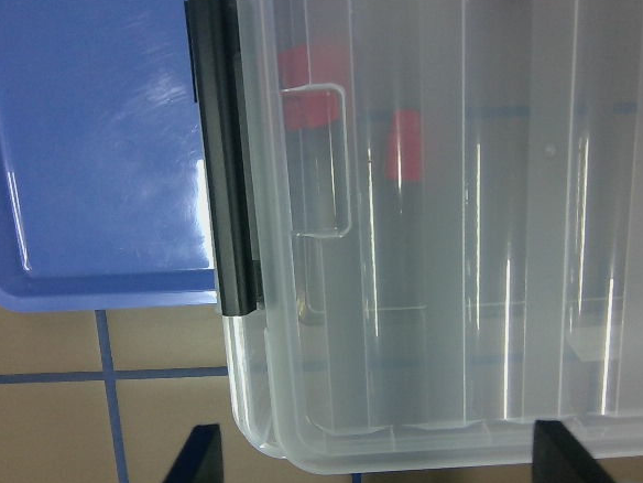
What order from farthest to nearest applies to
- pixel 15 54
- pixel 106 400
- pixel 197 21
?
pixel 106 400 → pixel 15 54 → pixel 197 21

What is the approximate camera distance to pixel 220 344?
51.4 cm

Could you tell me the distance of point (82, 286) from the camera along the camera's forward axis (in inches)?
19.13

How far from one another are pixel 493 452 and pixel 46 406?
17.81 inches

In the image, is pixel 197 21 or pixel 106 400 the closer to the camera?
pixel 197 21

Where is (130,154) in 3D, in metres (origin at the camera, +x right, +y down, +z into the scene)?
(-0.171, -0.078, 0.470)

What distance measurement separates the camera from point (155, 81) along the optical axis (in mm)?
453

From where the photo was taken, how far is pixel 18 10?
1.441 feet

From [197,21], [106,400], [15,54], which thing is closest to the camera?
[197,21]

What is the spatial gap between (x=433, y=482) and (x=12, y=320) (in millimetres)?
460

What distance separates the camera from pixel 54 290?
1.584 feet

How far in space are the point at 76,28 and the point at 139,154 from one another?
114 millimetres

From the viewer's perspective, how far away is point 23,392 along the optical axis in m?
0.532

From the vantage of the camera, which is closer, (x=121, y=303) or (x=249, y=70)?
(x=249, y=70)

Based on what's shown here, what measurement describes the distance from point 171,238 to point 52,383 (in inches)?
7.92

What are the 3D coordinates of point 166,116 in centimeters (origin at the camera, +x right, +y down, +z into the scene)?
(-13.6, -11.0, 46.1)

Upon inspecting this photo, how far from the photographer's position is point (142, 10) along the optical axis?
439 mm

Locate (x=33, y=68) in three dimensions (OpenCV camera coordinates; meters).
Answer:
(-0.247, -0.148, 0.451)

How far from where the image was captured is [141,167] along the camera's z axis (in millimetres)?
472

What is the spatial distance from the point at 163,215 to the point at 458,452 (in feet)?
1.068

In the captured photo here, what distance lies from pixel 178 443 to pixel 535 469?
48.2 centimetres

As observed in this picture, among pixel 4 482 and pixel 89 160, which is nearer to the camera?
pixel 89 160

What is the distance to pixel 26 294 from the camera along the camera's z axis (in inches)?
18.79
